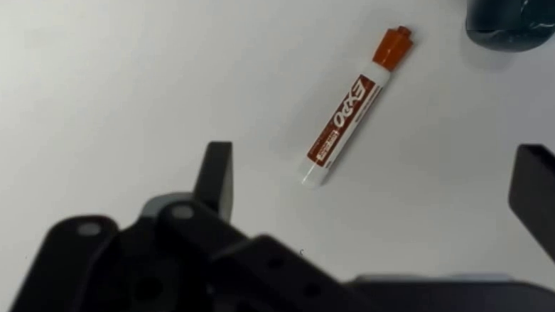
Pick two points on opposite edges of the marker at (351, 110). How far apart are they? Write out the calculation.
Actual span ≈ 12.5 cm
Opposite edges: (304, 183), (406, 27)
Span in pixels = √((406 - 304)² + (183 - 27)²) = 186 px
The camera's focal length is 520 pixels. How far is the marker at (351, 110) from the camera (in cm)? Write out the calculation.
Depth = focal length × actual span / span in pixels = 520 × 12.5 / 186 = 34.9 cm
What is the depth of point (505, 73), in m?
0.348
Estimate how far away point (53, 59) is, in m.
0.351
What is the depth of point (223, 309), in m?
0.096
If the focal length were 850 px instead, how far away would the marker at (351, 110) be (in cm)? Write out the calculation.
Depth = focal length × actual span / span in pixels = 850 × 12.5 / 186 = 57.1 cm
